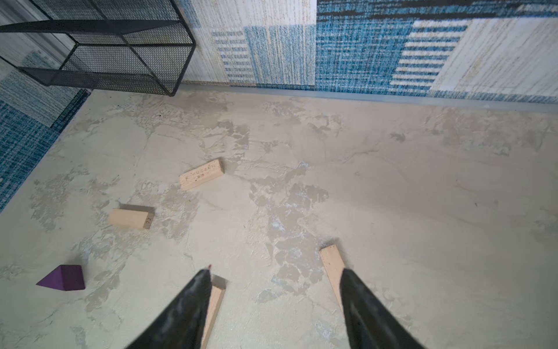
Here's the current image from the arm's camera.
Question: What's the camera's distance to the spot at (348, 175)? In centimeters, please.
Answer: 31.3 cm.

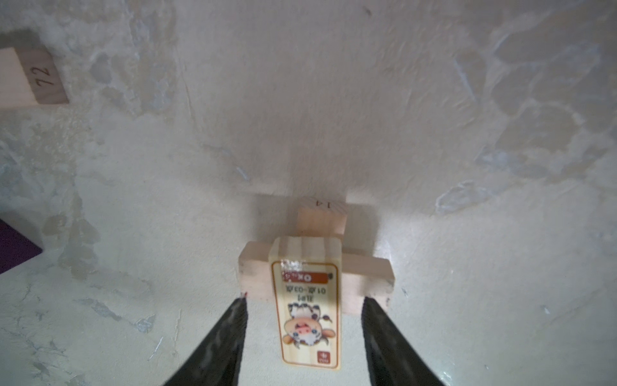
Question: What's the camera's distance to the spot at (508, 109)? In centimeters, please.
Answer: 9.6 cm.

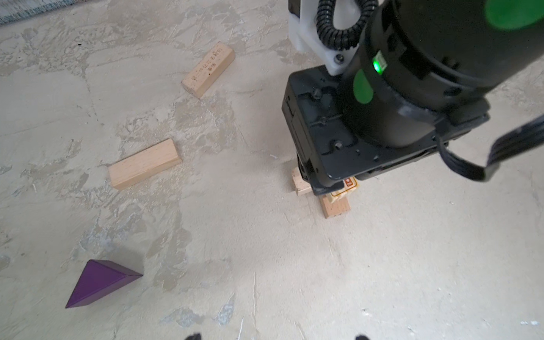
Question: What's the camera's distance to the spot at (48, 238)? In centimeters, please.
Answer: 27.8 cm.

